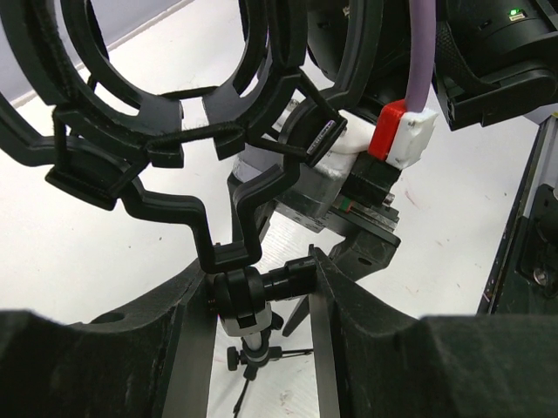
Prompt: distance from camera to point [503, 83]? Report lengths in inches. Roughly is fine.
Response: 7

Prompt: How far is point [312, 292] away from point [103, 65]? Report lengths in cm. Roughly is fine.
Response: 9

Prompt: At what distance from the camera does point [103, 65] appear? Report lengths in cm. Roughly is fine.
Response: 8

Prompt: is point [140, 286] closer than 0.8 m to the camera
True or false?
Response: True

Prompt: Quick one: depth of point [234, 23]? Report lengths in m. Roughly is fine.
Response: 0.65

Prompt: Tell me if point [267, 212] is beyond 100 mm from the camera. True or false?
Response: True

